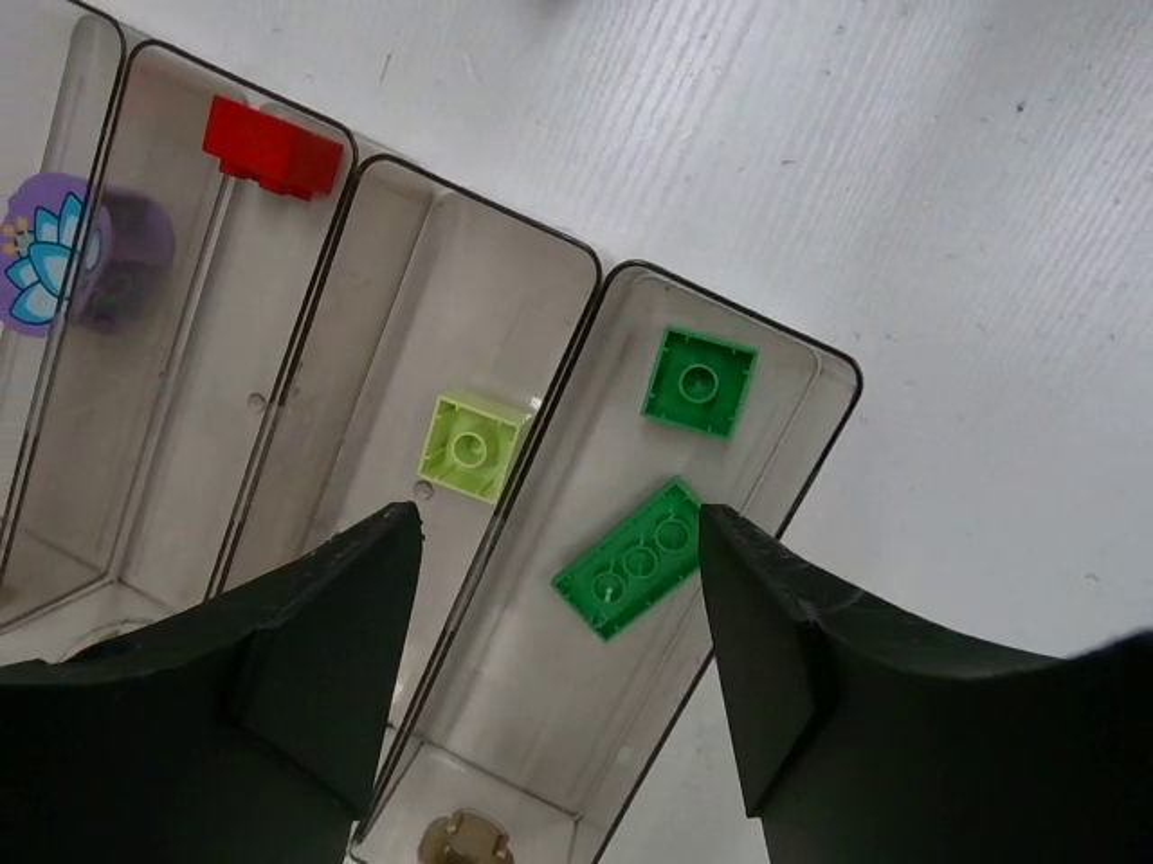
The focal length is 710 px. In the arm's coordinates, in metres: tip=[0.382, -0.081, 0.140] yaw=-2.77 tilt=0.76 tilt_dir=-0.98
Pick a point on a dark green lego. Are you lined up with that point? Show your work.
Dark green lego: at (703, 373)
Spot straight below the gripper: (629, 436)
Offset right in the image: about 0.028 m
Offset up in the image: about 0.025 m
Image right, in the arm's axes = (cos(yaw), sin(yaw)) = (cos(-2.77), sin(-2.77)) = (-0.932, -0.363)
Image up, in the arm's axes = (-sin(yaw), cos(yaw)) = (0.363, -0.932)
Move = offset right * image right + offset up * image up = 0.028 * (-0.932, -0.363) + 0.025 * (0.363, -0.932) = (-0.017, -0.033) m
New position = tip + move = (0.382, -0.081) + (-0.017, -0.033) = (0.365, -0.114) m
Length of the move = sqrt((-0.017)^2 + (-0.033)^2) = 0.037 m
Lined up (within 0.02 m)? 0.037 >= 0.02, so no
